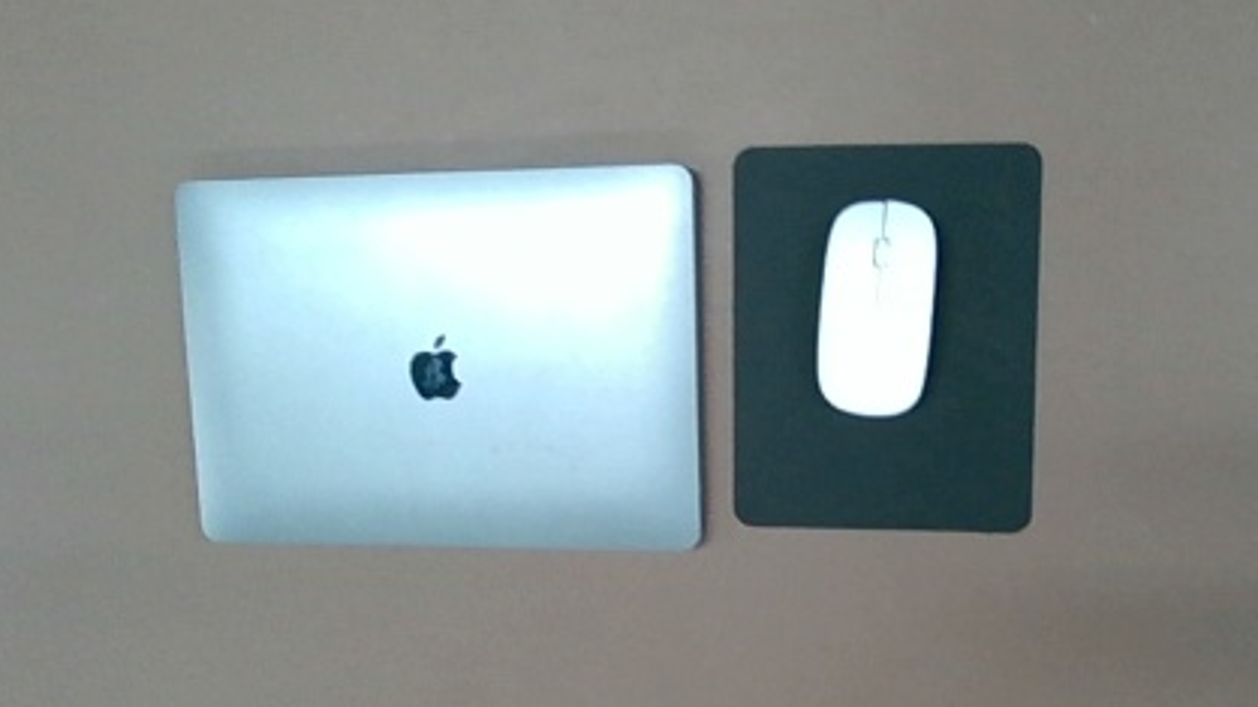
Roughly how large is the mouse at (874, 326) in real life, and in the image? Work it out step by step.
Real span ~ 11.6 cm
Endpoints: (867, 417), (886, 198)
Apparent span = sqrt((886 - 867)**2 + (417 - 198)**2) = 220 px
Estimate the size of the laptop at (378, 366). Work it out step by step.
Real span ~ 30.1 cm
Endpoints: (190, 374), (695, 355)
Apparent span = sqrt((695 - 190)**2 + (374 - 355)**2) = 505 px
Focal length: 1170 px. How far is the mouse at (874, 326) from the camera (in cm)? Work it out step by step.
Distance from the camera = focal length * real span / apparent span = 1170 * 11.6 / 220 = 61.7 cm
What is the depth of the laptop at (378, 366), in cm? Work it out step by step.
Distance from the camera = focal length * real span / apparent span = 1170 * 30.1 / 505 = 69.7 cm
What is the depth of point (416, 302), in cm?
65.5
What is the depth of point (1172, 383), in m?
0.617
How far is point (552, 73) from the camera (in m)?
0.634
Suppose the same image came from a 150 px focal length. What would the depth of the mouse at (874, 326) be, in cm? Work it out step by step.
Distance from the camera = focal length * real span / apparent span = 150 * 11.6 / 220 = 7.9 cm
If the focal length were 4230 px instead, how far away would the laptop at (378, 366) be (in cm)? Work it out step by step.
Distance from the camera = focal length * real span / apparent span = 4230 * 30.1 / 505 = 252.1 cm
